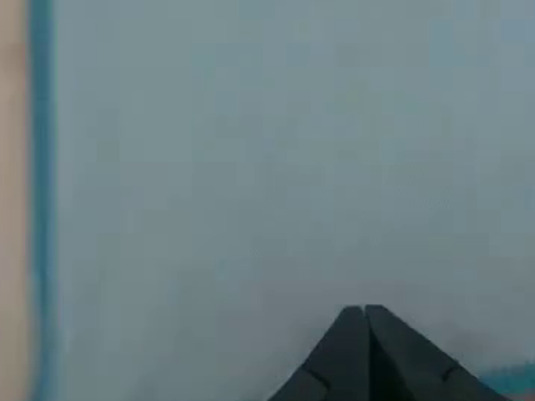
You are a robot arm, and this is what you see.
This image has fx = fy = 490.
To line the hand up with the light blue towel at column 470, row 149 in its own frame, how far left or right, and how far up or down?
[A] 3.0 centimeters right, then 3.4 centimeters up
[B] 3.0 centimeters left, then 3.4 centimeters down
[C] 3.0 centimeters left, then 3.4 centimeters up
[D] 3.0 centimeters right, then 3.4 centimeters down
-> [A]
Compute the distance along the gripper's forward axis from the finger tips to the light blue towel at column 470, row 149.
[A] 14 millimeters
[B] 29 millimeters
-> [B]
